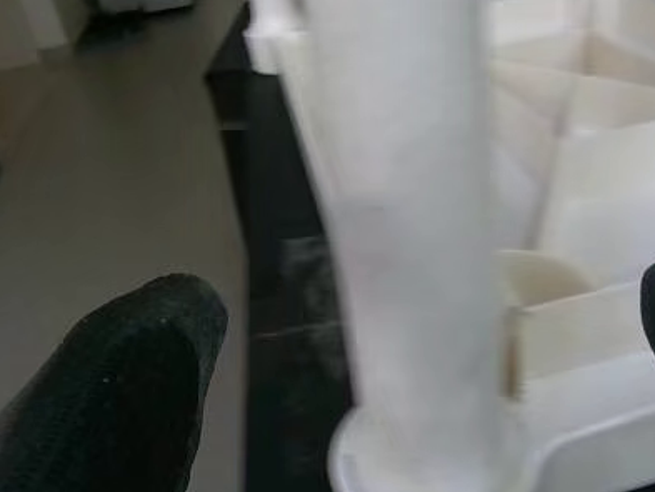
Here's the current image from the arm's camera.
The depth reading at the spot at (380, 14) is 4.4 in.
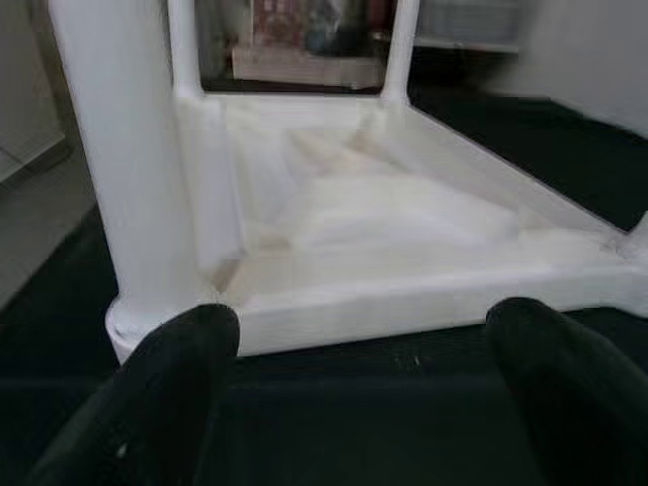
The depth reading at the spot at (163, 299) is 7.5 in.
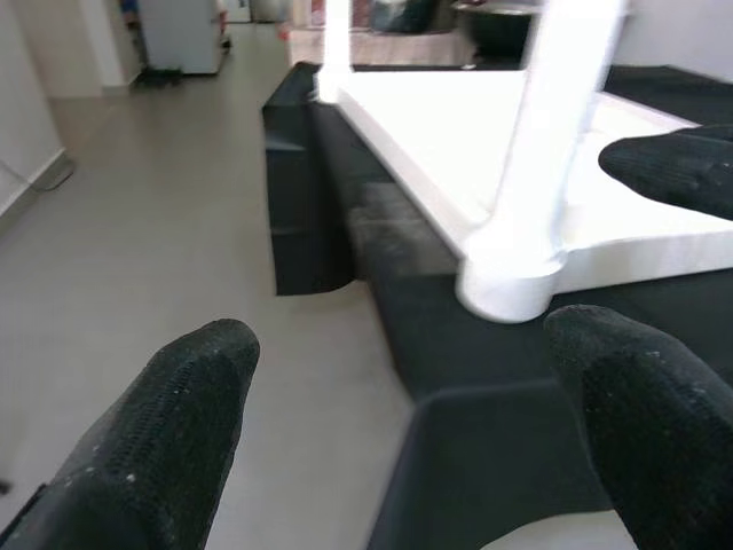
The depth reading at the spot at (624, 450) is 2.9 in.
